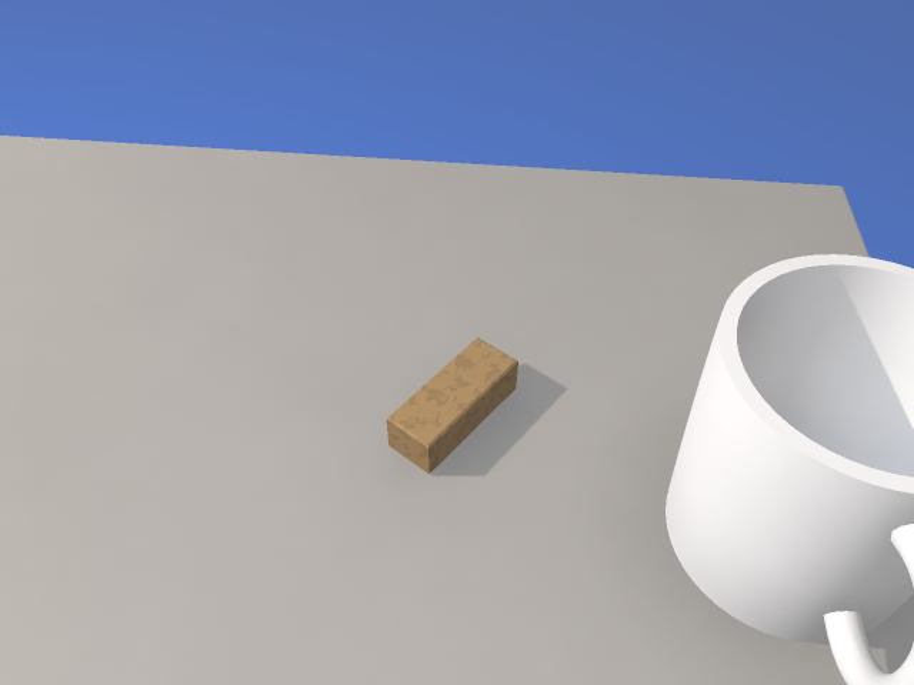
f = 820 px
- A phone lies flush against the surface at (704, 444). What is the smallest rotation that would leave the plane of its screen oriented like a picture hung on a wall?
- 1°
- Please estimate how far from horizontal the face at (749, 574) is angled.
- 88°
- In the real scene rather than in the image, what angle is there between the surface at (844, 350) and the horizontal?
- 89°
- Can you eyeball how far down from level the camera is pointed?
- 47°
